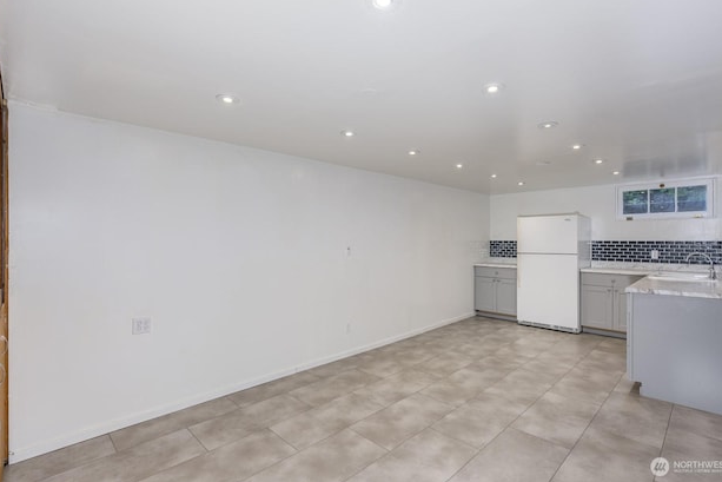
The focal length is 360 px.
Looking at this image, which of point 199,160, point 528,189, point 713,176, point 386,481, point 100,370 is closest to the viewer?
point 386,481

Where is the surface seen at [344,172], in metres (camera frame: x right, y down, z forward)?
(-0.19, -0.80, 4.23)

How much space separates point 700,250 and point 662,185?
983 mm

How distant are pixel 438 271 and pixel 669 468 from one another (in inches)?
141

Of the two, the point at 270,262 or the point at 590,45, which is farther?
the point at 270,262

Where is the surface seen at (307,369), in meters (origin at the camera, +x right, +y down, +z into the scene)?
(-0.56, 1.36, 3.86)

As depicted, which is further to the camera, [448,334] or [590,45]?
[448,334]

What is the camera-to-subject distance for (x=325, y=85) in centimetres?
205

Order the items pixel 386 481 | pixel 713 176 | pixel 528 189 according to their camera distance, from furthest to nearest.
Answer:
pixel 528 189 > pixel 713 176 > pixel 386 481

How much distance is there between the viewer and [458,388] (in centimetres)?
336

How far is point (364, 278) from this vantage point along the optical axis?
4.47 meters

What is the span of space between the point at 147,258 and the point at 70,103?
1157 millimetres

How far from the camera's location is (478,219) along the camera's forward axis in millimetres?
6527

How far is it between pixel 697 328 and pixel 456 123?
2668mm

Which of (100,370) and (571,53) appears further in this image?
(100,370)

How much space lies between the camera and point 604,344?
4.68m

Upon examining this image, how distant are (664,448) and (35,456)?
4.11 m

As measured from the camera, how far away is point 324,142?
3202 millimetres

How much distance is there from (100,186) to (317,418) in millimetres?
2341

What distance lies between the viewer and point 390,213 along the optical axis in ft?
15.7

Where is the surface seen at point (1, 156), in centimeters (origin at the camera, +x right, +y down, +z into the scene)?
(-216, -51, 221)

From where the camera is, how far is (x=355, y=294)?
4.36 meters

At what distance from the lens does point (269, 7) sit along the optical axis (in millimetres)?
1382
